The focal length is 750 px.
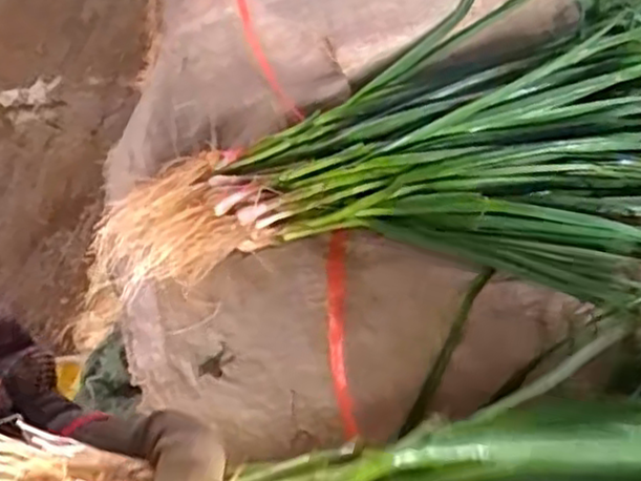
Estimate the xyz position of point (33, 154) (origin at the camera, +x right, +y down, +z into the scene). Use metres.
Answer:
(-0.714, -0.216, 1.913)

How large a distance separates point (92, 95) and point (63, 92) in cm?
8.7

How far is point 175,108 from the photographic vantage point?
2.665 feet

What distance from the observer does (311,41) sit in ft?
2.574

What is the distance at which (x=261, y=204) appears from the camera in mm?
654

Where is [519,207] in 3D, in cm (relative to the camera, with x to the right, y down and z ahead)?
(16.9, -2.8, 62.2)

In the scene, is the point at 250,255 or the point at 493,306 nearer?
the point at 493,306

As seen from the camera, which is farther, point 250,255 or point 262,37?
point 262,37

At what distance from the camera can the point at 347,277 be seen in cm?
64.3

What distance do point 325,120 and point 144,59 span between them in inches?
58.25

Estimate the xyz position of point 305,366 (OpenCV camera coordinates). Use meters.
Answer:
(-0.011, 0.102, 0.619)

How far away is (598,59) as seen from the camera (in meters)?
0.681

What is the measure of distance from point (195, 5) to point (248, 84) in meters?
0.162

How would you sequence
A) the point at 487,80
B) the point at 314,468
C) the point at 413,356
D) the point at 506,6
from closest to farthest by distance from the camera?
the point at 314,468, the point at 413,356, the point at 487,80, the point at 506,6

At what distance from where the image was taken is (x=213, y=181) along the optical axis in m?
0.670

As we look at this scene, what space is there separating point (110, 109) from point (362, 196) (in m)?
1.477

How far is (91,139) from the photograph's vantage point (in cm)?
192.9

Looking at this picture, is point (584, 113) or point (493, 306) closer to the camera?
point (493, 306)

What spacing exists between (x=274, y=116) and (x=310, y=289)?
8.48 inches

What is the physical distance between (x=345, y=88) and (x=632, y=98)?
281 mm

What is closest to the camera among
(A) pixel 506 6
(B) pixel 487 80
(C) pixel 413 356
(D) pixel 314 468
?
(D) pixel 314 468

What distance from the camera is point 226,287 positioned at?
68.2 cm

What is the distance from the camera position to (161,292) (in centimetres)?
69.4
